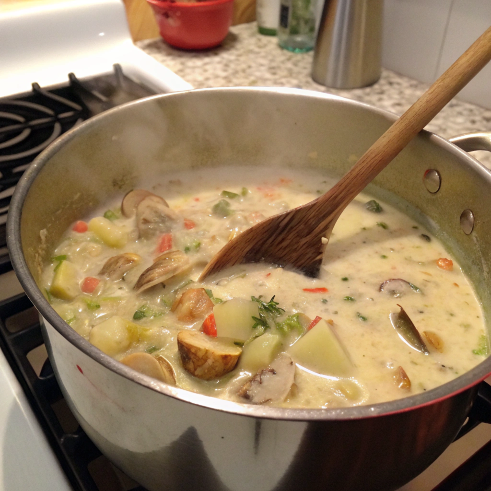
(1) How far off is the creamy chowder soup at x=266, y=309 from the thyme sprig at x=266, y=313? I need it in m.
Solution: 0.003 meters.
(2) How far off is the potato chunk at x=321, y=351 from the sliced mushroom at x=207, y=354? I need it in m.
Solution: 0.061 meters.
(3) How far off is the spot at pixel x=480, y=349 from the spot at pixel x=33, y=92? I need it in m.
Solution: 0.360 meters.
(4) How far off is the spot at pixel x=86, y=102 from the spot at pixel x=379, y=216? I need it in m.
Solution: 0.227 meters.
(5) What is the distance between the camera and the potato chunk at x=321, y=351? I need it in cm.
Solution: 38.0 centimeters.
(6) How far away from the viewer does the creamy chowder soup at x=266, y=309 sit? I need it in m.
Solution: 0.403 meters.
